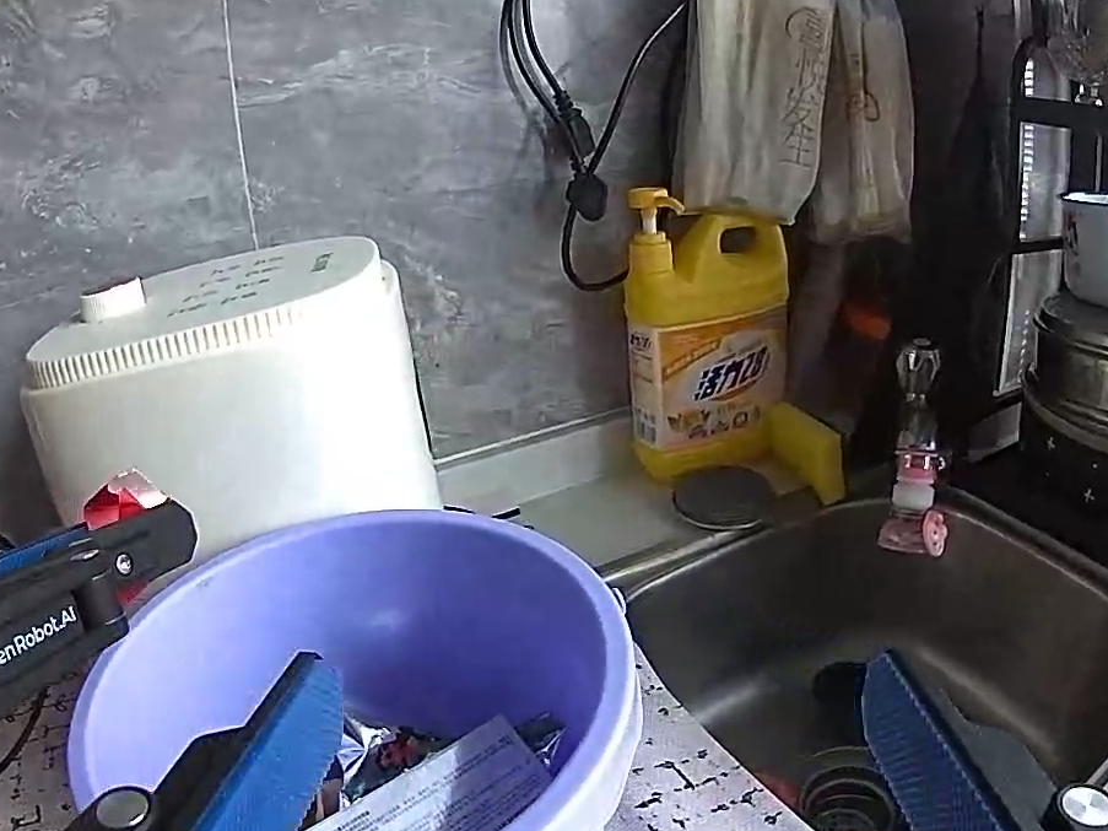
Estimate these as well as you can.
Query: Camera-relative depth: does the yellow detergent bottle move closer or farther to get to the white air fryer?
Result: closer
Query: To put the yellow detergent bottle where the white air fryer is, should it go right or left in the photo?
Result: left
